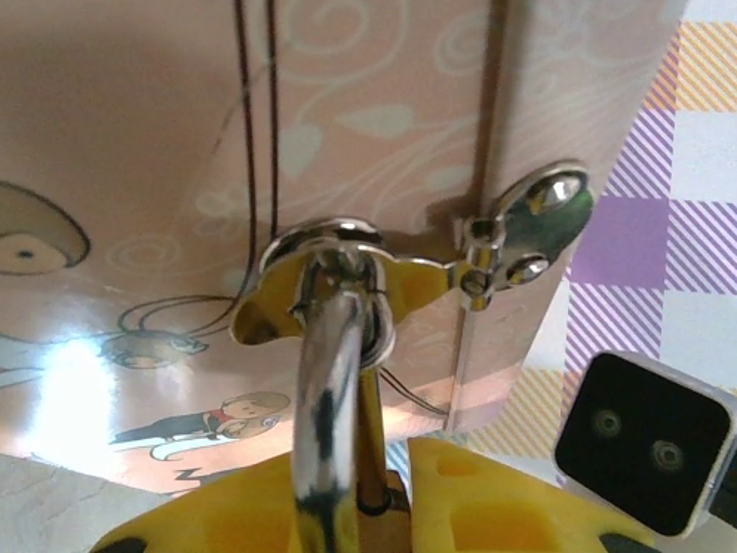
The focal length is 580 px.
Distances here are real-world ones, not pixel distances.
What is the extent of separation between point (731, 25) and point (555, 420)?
42.3 centimetres

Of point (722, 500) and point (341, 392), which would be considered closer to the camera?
point (341, 392)

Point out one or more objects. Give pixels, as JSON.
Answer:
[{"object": "pink tin", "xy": [195, 73]}]

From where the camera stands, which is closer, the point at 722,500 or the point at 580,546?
the point at 580,546

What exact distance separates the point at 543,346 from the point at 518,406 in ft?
0.215

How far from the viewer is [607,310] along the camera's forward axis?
1.879 ft

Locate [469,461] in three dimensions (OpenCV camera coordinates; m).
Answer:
(0.014, 0.025, 0.081)

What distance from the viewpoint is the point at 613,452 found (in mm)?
177

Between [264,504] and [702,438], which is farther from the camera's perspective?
[702,438]

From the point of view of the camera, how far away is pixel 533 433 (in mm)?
583

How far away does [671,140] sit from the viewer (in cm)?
56.4

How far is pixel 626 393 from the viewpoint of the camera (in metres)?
0.178

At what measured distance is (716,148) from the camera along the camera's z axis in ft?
1.831

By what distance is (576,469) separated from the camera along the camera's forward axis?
0.599 feet

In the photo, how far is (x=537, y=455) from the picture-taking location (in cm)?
58.2

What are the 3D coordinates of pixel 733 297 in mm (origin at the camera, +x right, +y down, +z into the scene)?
(348, 20, 556)

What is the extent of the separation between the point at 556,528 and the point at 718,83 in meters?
0.625
